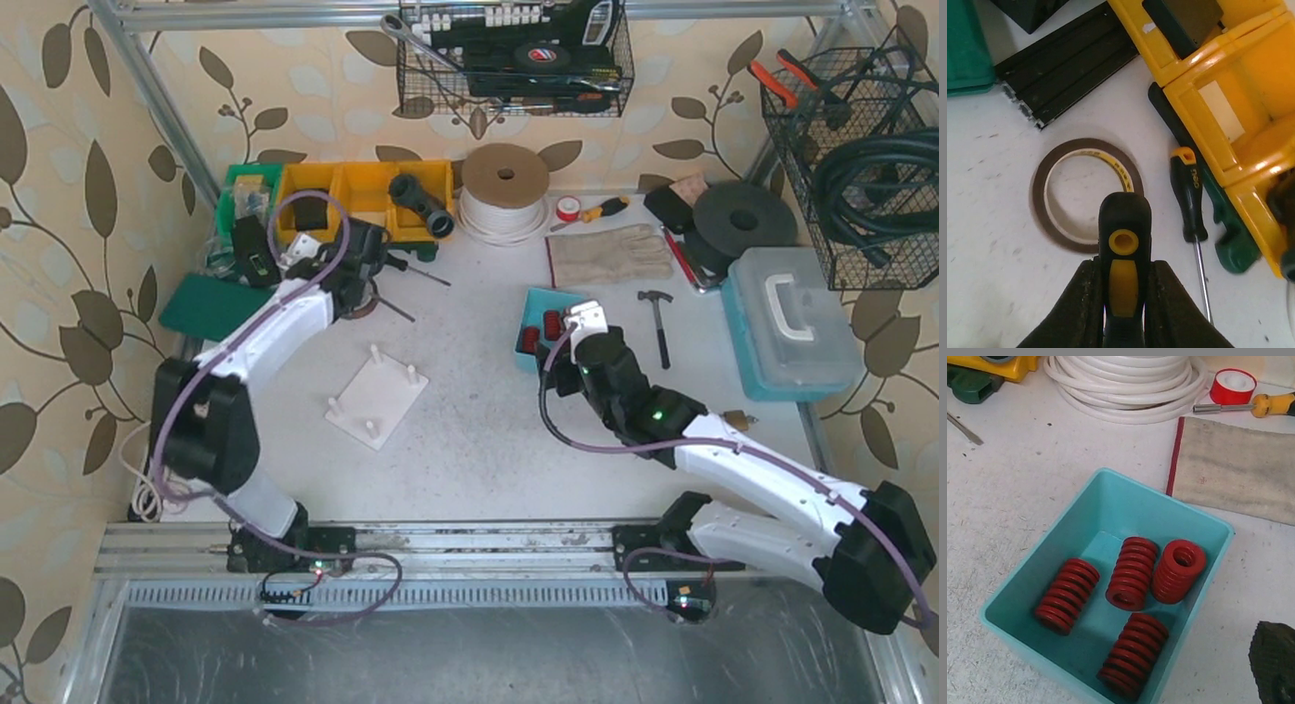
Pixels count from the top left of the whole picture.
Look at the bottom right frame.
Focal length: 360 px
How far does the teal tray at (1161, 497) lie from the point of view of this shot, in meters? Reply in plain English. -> The range from the camera to the teal tray at (1161, 497) is 0.263 m.
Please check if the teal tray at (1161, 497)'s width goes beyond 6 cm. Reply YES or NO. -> YES
